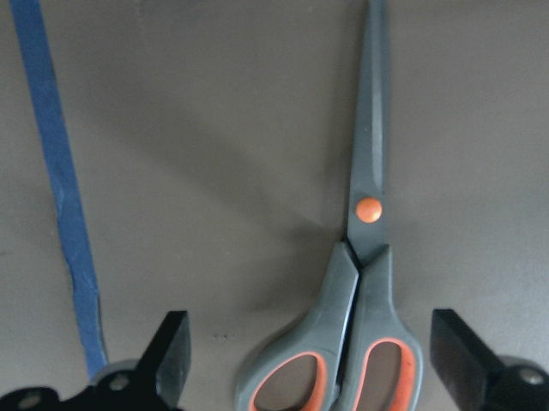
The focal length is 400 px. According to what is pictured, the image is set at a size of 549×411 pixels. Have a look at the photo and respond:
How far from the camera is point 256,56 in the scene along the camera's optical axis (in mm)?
150

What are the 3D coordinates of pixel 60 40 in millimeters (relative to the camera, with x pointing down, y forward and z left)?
(-59, 142, 78)

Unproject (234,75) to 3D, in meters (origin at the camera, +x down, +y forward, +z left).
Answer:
(-0.049, 0.151, 0.017)

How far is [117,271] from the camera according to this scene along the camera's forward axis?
0.160m

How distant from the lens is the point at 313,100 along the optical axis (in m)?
0.155

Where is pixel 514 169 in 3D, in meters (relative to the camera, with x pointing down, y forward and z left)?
(-0.015, 0.168, -0.100)

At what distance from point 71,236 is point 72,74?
0.062m

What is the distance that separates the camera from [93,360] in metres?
0.166

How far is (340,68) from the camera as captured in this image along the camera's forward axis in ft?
0.505

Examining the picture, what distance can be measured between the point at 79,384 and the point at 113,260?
5.7 centimetres

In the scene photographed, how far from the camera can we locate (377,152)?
16.0cm

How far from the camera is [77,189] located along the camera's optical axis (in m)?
0.154

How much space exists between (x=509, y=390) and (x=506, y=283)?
0.315ft

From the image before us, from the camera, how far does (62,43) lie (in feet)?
0.468

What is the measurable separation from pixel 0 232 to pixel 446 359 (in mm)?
167

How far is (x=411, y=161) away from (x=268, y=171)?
59 millimetres

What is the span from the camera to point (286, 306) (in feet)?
0.558
